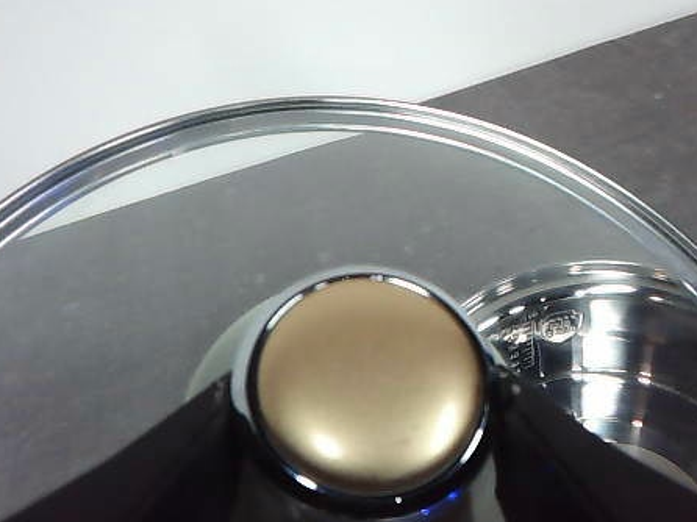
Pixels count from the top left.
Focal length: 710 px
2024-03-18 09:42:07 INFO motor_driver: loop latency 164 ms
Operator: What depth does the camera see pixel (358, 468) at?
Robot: 101 millimeters
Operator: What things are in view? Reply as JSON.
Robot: ["glass lid with a gold-coloured knob", "shiny metal pot", "grey surface", "white wall or background", "dark gripper fingers"]
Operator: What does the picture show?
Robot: A dark gripper holds a clear glass lid by its gold-topped knob, with a shiny metal pot on a grey surface behind it.
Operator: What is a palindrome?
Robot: A palindrome is a word or phrase that reads the same forwards and backwards.
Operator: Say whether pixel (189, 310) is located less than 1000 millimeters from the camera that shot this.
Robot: Yes
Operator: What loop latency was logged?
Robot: 164 ms
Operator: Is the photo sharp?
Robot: Slightly soft and grainy
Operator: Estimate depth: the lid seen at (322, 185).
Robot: 775 millimeters
